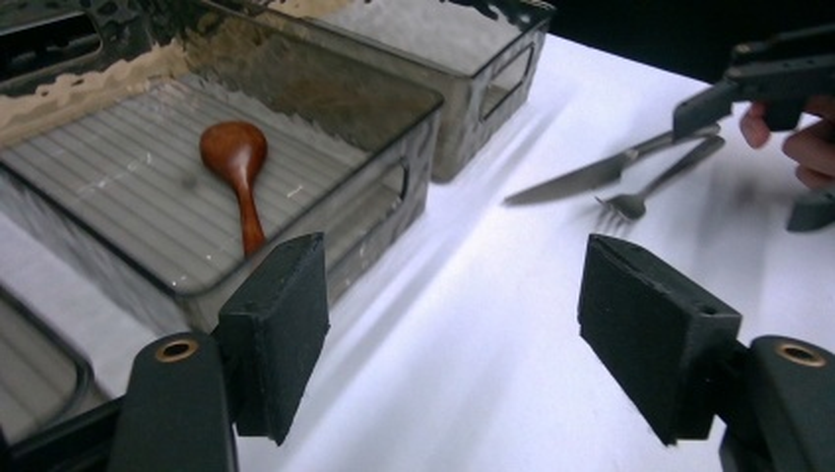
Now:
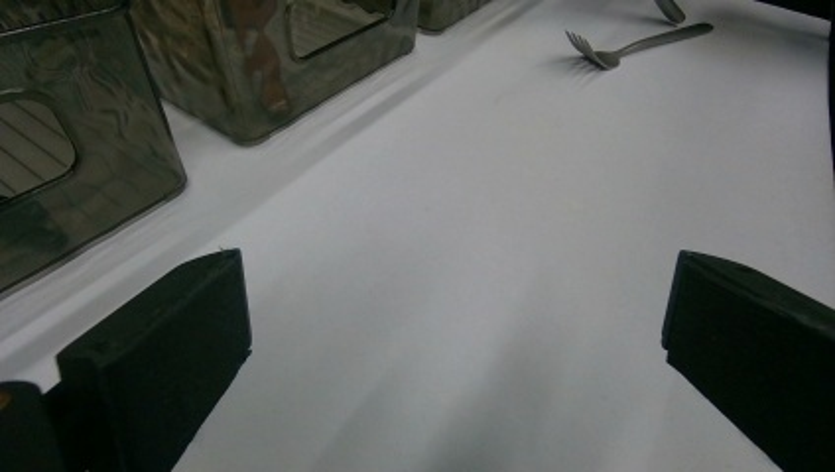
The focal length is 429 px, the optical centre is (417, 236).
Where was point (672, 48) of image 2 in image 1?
[697, 176]
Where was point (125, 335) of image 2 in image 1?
on the gripper
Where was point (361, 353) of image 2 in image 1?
out of view
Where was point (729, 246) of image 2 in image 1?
out of view
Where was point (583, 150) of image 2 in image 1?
hidden
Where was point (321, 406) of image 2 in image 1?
out of view
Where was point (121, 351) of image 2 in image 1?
on the gripper
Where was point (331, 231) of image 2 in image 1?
out of view
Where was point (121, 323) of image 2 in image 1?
on the gripper
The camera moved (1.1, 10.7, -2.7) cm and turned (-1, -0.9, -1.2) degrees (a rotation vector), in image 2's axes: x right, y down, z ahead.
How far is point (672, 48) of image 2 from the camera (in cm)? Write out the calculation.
Match in image 1: (697, 176)
Lens distortion: small
Without the rotation = (697, 176) rotated by (1, 0.9, 1.2) degrees = (709, 174)
Shift in y = 174 - 48 = 126 px
Pixels from centre = 174 - 236 = -62 px
Depth = (focal length · move down - pixels from centre · move ahead) / shift = (429 · 10.7 - (-62) · (-2.7)) / 126 = (4590.3 - 167.4) / 126 = 4422.9 / 126 = 35.1 cm
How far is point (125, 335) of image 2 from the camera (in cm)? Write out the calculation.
Match in image 1: it moves with the camera, so can't triangulate
Depth ≈ 5.8 cm
